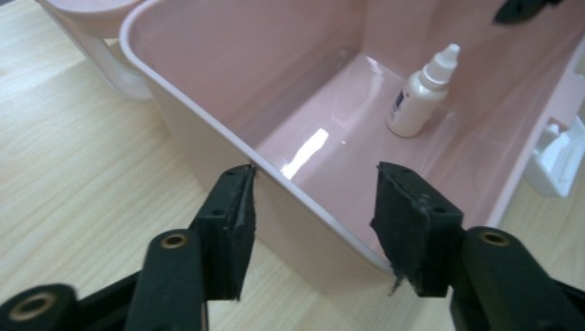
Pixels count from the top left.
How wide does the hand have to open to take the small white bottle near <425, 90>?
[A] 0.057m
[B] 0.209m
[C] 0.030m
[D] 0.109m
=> [C]
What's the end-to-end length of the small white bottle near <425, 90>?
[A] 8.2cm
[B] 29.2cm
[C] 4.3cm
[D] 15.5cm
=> [A]
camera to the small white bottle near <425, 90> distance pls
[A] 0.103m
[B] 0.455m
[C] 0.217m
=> [C]
